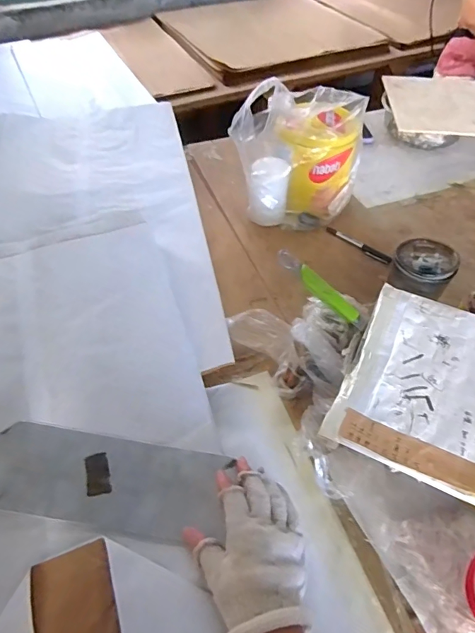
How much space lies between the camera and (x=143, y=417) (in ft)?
1.730

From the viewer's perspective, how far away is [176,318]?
0.593m

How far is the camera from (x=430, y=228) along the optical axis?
2.604 feet

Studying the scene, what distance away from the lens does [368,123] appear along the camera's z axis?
1015mm

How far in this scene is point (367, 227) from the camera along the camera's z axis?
31.46 inches

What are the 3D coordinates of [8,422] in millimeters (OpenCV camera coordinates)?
(-269, 124, 504)

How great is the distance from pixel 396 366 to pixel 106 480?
36.3 cm

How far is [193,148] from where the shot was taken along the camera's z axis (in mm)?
960

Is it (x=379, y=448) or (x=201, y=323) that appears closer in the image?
(x=379, y=448)

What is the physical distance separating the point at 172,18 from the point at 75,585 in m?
1.942

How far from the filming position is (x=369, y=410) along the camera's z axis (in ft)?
1.566

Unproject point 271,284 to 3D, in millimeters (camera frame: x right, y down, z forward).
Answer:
(57, -53, 713)

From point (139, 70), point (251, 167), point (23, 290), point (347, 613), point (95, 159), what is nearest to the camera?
point (347, 613)

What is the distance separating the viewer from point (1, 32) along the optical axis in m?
1.598

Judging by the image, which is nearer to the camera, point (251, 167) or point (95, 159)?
point (251, 167)

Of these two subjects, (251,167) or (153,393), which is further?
(251,167)

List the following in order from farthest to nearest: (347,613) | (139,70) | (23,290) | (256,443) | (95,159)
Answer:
1. (139,70)
2. (95,159)
3. (23,290)
4. (256,443)
5. (347,613)

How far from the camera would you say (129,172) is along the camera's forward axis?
0.786m

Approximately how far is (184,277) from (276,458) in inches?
11.30

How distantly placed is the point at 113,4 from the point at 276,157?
1.481 meters

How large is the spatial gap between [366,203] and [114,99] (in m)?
0.891

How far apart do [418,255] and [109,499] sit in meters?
0.503

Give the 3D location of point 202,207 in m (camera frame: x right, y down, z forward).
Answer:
(-0.068, -0.212, 0.832)
